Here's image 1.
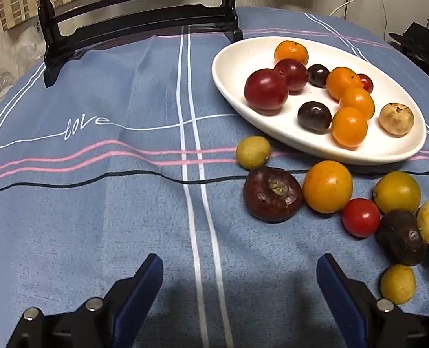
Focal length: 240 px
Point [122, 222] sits 16 cm from the camera.
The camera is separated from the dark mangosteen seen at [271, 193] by 16 cm.
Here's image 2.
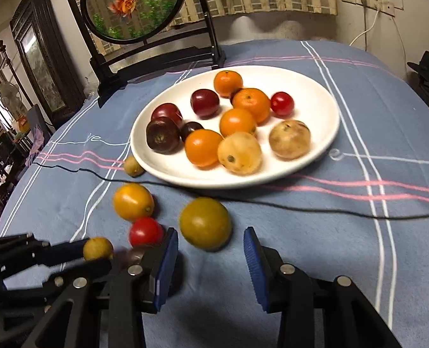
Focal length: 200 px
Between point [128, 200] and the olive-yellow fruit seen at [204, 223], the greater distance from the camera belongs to point [128, 200].
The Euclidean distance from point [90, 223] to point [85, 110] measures 44 cm.
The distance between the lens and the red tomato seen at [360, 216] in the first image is 14 cm.
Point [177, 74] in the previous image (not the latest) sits 29 cm from the camera.
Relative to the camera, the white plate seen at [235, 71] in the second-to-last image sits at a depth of 26 cm.
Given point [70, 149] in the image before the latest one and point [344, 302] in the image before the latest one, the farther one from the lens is point [70, 149] in the image before the latest one.
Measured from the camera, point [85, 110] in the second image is 46 cm away.
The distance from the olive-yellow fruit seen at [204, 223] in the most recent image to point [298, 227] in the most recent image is 7 cm.
